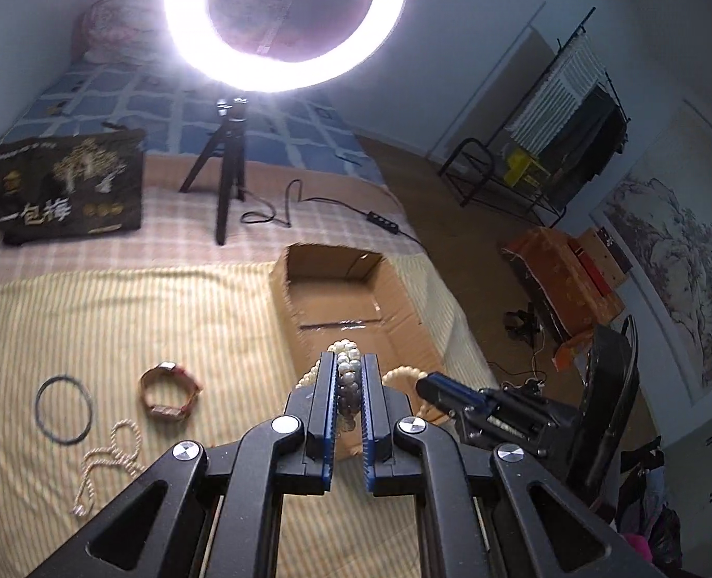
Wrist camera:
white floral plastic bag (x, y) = Not visible.
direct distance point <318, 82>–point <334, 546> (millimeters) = 529
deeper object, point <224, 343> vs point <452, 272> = point <452, 272>
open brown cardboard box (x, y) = <288, 312>
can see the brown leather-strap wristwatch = Y.
